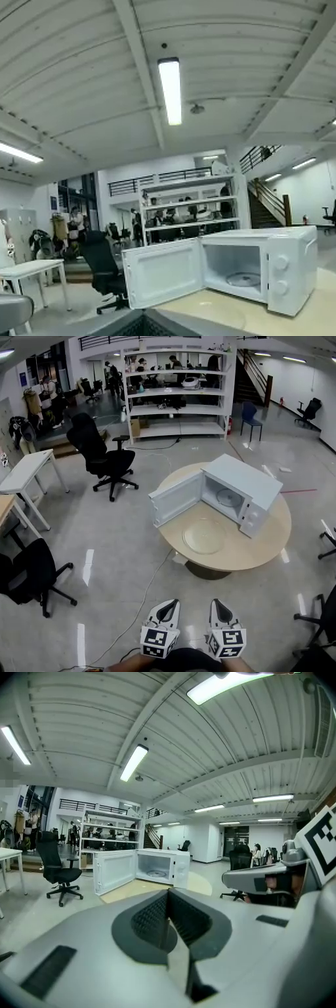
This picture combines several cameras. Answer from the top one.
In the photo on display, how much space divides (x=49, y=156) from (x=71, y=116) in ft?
4.557

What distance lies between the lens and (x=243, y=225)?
136.04 inches

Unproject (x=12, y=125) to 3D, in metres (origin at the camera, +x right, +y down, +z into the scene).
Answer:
(-2.187, -0.785, 2.033)

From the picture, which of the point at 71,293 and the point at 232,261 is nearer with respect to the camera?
the point at 232,261

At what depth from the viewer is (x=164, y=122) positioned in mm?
3333

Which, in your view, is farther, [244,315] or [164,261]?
[164,261]

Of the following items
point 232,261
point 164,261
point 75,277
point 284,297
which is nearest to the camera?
point 284,297

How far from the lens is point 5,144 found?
1.993 m

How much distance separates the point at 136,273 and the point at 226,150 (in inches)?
153.71

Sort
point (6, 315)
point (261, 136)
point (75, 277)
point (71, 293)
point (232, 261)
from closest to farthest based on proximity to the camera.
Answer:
point (6, 315) < point (232, 261) < point (71, 293) < point (75, 277) < point (261, 136)

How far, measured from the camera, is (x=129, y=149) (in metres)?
4.162

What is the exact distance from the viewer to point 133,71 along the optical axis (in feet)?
6.881

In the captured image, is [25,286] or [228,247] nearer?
[228,247]

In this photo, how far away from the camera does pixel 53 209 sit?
4209 millimetres

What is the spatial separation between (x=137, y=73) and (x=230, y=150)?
2.733 metres

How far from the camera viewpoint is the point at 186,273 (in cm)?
66.6

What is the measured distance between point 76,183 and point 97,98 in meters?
3.501

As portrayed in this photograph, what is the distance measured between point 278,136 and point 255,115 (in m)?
1.165

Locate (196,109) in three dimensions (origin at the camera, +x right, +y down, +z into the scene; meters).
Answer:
(0.401, -0.824, 2.524)

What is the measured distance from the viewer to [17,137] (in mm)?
2435

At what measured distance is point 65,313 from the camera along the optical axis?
1.495m

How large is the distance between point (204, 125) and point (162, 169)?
197.2 centimetres

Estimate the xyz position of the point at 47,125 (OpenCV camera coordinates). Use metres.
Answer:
(-1.928, -0.811, 2.538)
